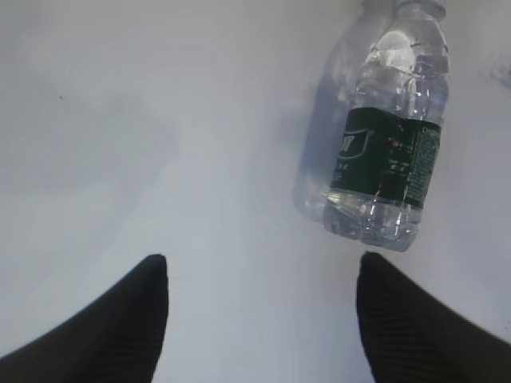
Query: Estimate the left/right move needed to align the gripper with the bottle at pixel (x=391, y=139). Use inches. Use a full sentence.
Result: With respect to the gripper tips, the lateral displacement of the bottle at pixel (x=391, y=139) is 3.1 inches right.
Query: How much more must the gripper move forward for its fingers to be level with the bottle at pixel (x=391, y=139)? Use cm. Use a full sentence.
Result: Moving straight along its axis, the tool tip reaches the level of the bottle at pixel (x=391, y=139) after 12.9 centimetres.
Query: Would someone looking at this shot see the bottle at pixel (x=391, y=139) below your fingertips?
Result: No.
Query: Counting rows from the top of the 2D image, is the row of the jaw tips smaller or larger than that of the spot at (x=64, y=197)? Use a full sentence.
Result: The row number is larger for the jaw tips.
